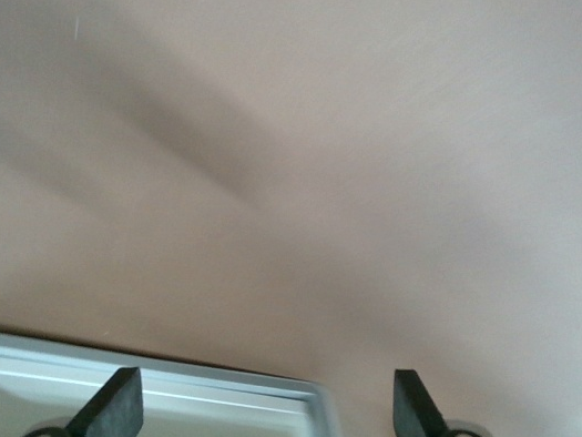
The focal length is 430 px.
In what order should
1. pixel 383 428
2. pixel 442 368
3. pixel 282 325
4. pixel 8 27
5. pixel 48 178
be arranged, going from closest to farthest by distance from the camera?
pixel 8 27
pixel 48 178
pixel 282 325
pixel 442 368
pixel 383 428

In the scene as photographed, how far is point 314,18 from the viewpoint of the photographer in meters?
0.217

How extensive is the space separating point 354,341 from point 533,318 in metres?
0.142

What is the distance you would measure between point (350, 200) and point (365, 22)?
100mm

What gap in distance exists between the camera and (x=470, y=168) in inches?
10.32

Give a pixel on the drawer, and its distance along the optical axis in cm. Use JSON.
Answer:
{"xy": [215, 374], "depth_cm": 32.2}

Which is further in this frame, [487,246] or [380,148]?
[487,246]

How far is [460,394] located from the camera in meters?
0.369

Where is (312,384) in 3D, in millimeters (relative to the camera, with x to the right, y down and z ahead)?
(17, 135, 345)

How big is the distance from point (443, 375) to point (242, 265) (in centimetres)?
20.2

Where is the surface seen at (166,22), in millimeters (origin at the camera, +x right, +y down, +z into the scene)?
(-61, -96, 213)

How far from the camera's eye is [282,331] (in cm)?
31.7

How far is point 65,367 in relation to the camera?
0.967 ft

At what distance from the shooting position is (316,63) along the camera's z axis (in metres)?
0.227

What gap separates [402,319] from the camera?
321 millimetres

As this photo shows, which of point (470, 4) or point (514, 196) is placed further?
point (514, 196)

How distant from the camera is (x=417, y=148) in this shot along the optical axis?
0.254 meters

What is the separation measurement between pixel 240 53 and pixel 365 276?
165mm
